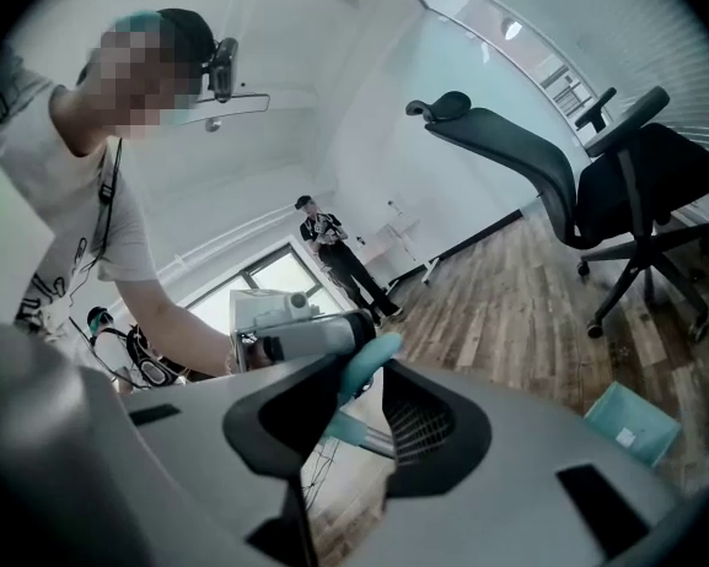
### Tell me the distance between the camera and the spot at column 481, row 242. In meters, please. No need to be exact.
1.9 m

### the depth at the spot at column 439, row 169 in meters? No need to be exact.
1.8 m

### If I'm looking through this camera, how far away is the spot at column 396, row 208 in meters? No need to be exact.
2.4 m

